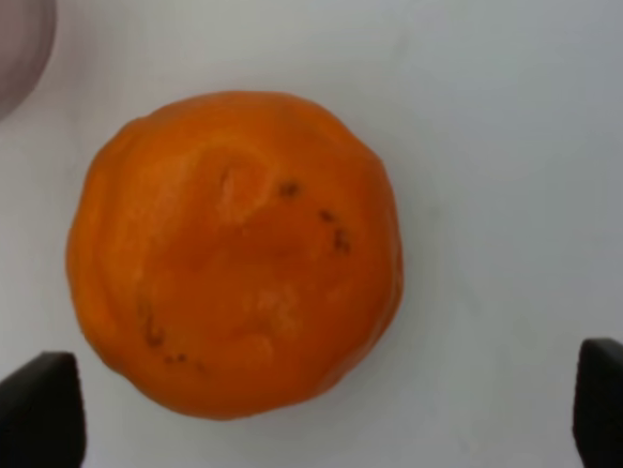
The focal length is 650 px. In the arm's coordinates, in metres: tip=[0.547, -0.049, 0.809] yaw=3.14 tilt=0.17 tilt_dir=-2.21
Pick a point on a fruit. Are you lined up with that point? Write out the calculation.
Fruit: at (234, 256)
Spot straight below the gripper: (316, 353)
Gap right in the image ≈ -0.016 m
Gap up in the image ≈ 0.019 m
Image right, in the arm's axes = (cos(yaw), sin(yaw)) = (cos(3.14), sin(3.14)) = (-1.000, 0.002)
Image up, in the arm's axes = (-sin(yaw), cos(yaw)) = (-0.002, -1.000)
Move = gap right · image right + gap up · image up = -0.016 · (-1.000, 0.002) + 0.019 · (-0.002, -1.000) = (0.016, -0.019) m
Goal = tip + move = (0.547, -0.049) + (0.016, -0.019) = (0.563, -0.068) m
Length of the move = √(0.016² + (-0.019)²) = 0.025 m
Lined up (within 0.02 m)? 0.025 ≥ 0.02, so no
